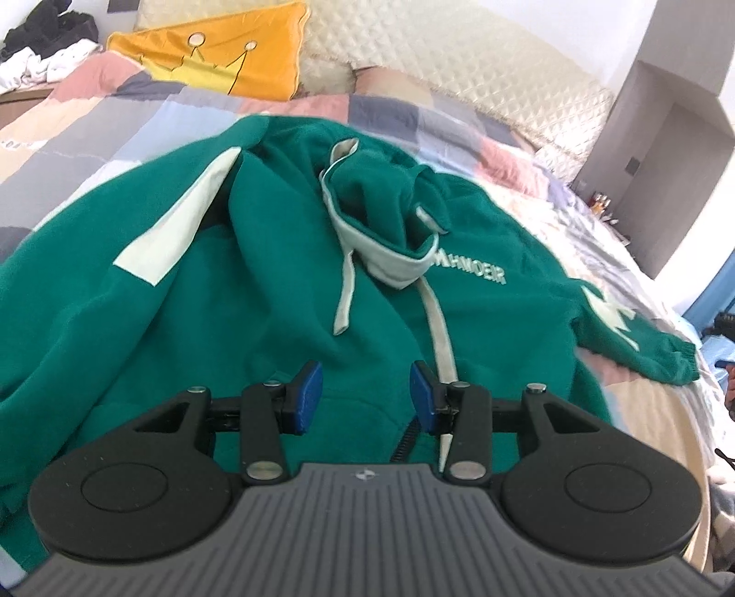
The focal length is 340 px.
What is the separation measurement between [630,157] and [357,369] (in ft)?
5.710

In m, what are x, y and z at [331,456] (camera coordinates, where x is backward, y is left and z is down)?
(-0.187, 0.023, 0.100)

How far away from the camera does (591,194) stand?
1.340 meters

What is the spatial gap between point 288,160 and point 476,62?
911mm

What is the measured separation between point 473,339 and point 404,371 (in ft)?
0.338

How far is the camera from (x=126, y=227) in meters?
0.215

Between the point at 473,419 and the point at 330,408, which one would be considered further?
the point at 330,408

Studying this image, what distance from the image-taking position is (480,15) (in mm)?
831

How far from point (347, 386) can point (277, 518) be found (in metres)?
0.173

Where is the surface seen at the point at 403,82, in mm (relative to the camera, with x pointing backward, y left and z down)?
(-890, -96, -606)

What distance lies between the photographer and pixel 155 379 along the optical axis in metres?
0.175

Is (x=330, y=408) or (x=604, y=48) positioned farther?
(x=604, y=48)

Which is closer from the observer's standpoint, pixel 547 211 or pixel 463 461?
pixel 463 461

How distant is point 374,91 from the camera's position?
85.0 centimetres

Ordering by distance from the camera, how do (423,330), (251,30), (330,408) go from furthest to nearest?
(251,30) → (423,330) → (330,408)

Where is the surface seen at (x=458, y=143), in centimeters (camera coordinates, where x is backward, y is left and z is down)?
(-77.7, -21.5, -35.2)

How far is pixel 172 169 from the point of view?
0.922 ft

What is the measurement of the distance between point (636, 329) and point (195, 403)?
74.4cm

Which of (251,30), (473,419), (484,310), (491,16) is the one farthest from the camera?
(491,16)

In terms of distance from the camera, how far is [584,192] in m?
1.327

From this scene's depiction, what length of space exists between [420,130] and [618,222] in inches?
50.59

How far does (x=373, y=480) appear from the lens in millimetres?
57

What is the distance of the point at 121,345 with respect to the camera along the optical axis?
15.9cm
